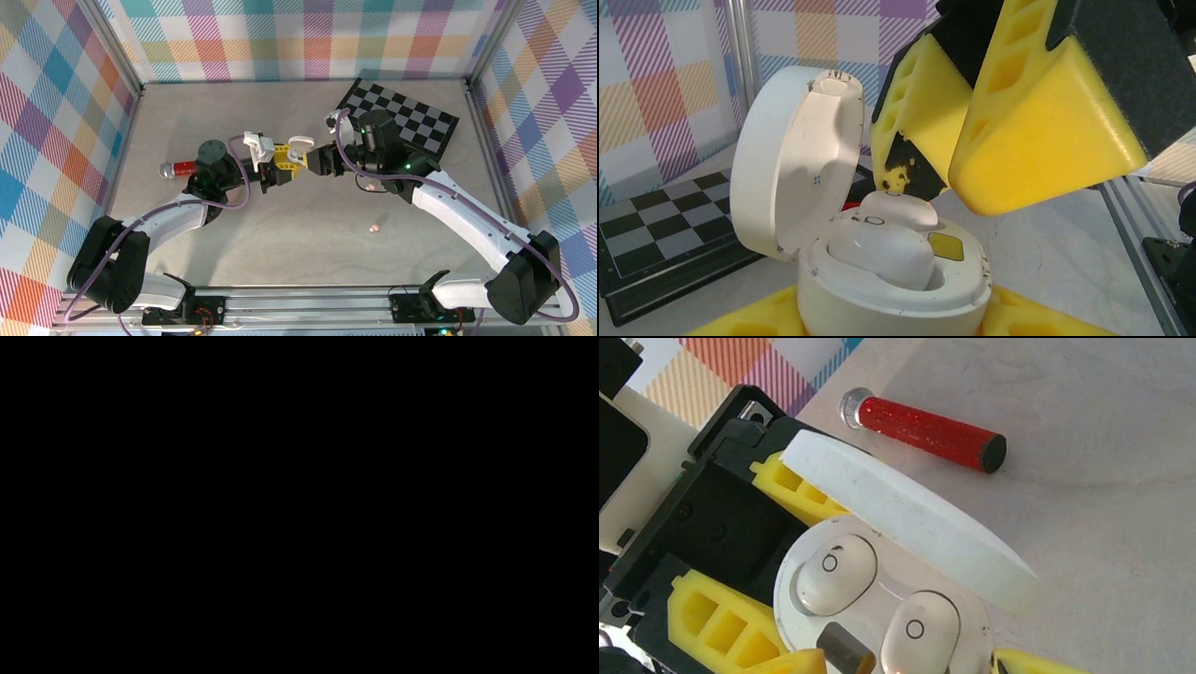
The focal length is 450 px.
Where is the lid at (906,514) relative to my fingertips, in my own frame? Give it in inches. left: 0.0; up: 1.5; back: 0.0
